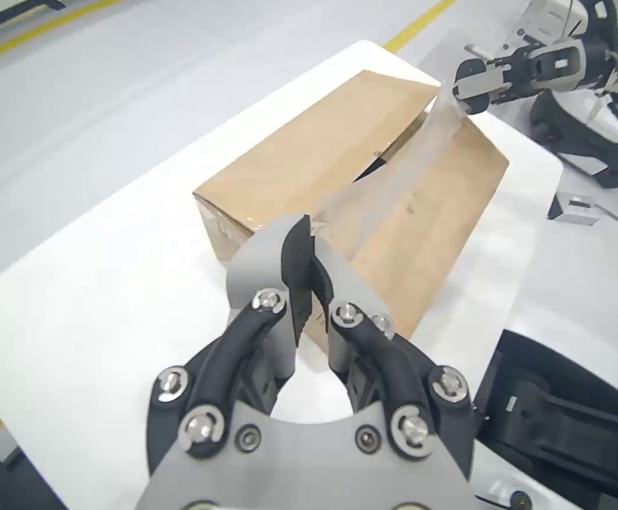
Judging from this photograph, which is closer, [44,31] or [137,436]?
[137,436]

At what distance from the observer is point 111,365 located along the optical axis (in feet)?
1.122

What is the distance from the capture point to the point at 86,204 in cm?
104.7

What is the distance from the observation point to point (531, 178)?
574mm

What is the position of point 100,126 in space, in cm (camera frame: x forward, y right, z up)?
(119.9, -93.2, 56.9)

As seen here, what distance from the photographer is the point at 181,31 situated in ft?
5.019

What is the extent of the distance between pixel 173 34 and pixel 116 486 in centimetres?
202.5

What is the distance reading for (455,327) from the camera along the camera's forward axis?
425 mm

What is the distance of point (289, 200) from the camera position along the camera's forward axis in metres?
0.255

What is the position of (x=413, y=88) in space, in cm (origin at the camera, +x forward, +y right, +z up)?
(34.9, 13.4, 21.4)

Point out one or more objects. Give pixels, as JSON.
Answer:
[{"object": "clear tape strip", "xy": [392, 174]}]

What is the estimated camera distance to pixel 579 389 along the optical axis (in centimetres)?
69.7

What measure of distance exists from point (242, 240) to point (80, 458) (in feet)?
0.989

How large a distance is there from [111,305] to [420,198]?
1.319 feet

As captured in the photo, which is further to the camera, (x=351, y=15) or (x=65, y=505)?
(x=351, y=15)

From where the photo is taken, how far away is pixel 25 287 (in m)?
0.357

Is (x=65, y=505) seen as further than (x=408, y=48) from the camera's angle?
No

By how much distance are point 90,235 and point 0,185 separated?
1110 millimetres
